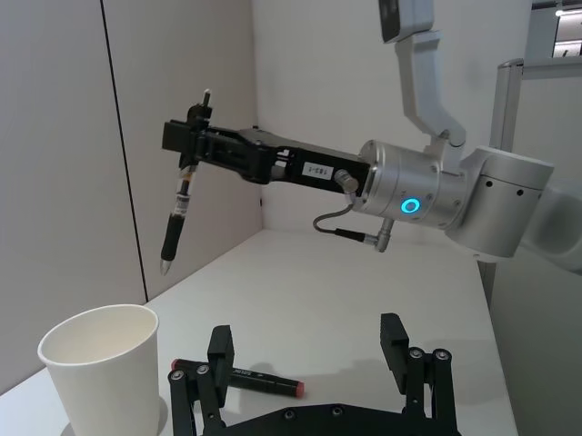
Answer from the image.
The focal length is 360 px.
<question>How far from the camera would you say the spot at (367, 150) is?
A) 127 mm
B) 277 mm</question>
<answer>B</answer>
<question>Tell me the distance between the camera and the spot at (386, 285).
A) 1811 mm
B) 1065 mm
C) 626 mm</question>
<answer>C</answer>
<question>I want to know how far the spot at (55, 184) is from the spot at (400, 242).
A) 1098 mm
B) 681 mm
C) 1771 mm</question>
<answer>B</answer>
<question>how much farther is the spot at (400, 242) compared to the spot at (556, 217)
A) 997 mm
B) 542 mm</question>
<answer>B</answer>
<question>Of the spot at (116, 123) and the spot at (55, 184), which lies nearer to the camera?
A) the spot at (55, 184)
B) the spot at (116, 123)</question>
<answer>A</answer>
<question>I want to know how far the spot at (365, 158) is from the camera.
A) 500 mm
B) 276 mm</question>
<answer>B</answer>
